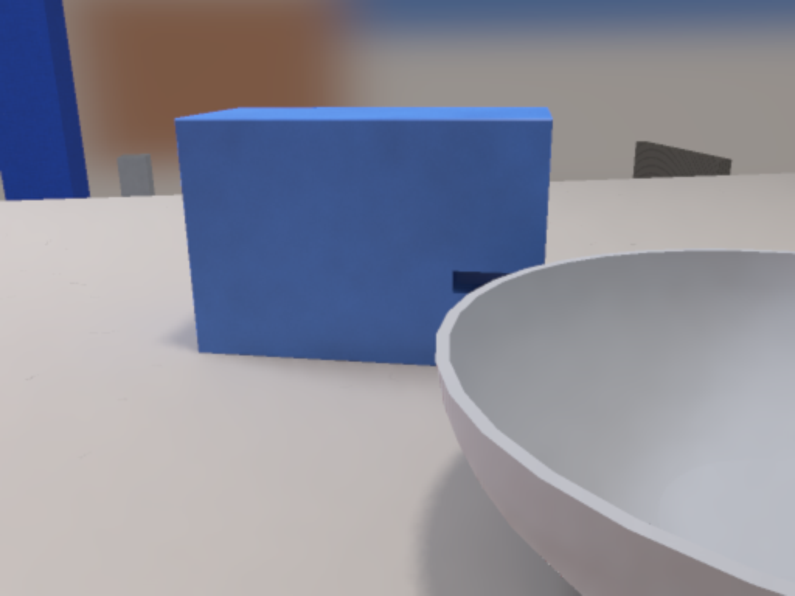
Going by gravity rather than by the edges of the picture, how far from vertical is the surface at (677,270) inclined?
10 degrees
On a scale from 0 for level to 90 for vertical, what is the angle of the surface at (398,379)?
0 degrees
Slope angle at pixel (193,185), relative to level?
90 degrees
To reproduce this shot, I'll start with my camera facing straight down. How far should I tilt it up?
72 degrees
